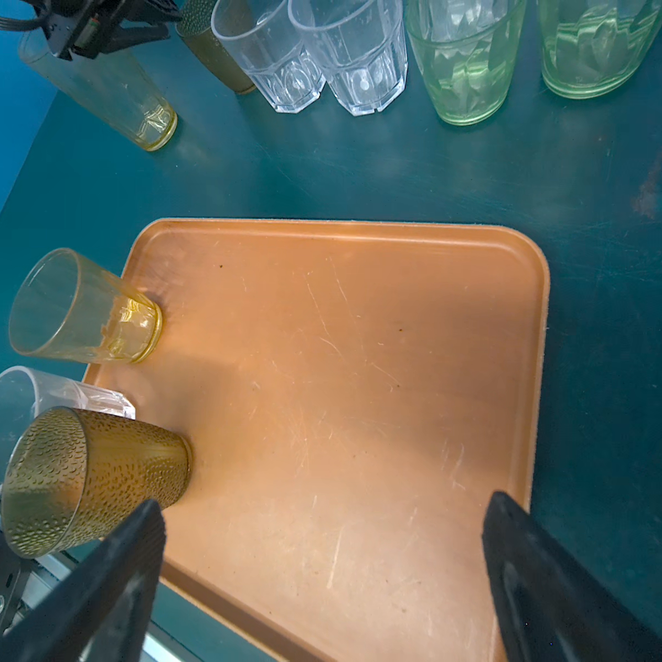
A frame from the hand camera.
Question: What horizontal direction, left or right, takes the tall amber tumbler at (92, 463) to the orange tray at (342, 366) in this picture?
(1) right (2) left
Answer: (1)

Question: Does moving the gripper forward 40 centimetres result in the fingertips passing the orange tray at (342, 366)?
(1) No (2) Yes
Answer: (2)

